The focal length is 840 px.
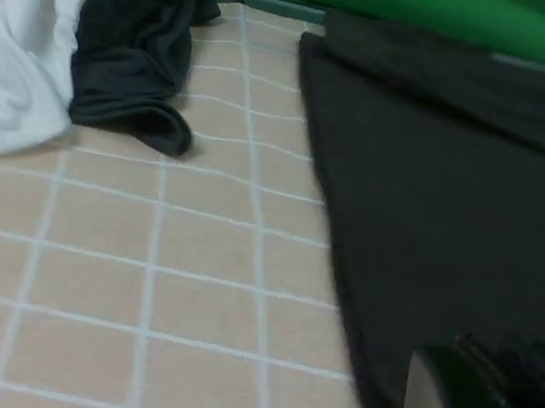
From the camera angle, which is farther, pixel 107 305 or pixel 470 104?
pixel 470 104

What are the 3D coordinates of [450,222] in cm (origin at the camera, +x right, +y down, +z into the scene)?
(9.2, 1.0, 46.1)

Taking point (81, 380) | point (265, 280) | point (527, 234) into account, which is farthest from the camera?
point (527, 234)

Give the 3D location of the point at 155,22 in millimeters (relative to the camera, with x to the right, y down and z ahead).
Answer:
(-71, -111, 511)

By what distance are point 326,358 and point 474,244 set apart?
14.0 centimetres

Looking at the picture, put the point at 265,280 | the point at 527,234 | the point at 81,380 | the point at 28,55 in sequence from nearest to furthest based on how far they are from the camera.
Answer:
1. the point at 81,380
2. the point at 265,280
3. the point at 28,55
4. the point at 527,234

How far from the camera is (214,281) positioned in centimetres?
36.0

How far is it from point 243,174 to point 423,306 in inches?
4.41

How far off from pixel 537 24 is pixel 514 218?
238 mm

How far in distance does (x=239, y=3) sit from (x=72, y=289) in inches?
14.05

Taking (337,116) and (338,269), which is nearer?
(338,269)

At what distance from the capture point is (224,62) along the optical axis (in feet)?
1.770

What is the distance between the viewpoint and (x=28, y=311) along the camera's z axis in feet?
1.008

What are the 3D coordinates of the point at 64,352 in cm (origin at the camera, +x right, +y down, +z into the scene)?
(-7.5, 5.4, 29.8)

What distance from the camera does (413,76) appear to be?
1.880 feet

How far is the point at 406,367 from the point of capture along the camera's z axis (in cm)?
35.0

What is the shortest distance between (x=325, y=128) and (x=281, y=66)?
0.276ft

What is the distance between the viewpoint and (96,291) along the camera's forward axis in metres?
0.329

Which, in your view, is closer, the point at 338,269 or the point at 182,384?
the point at 182,384

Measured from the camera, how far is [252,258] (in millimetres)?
382

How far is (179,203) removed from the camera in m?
0.398

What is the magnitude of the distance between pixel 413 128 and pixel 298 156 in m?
0.100

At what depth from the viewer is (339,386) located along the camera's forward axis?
33.6 cm
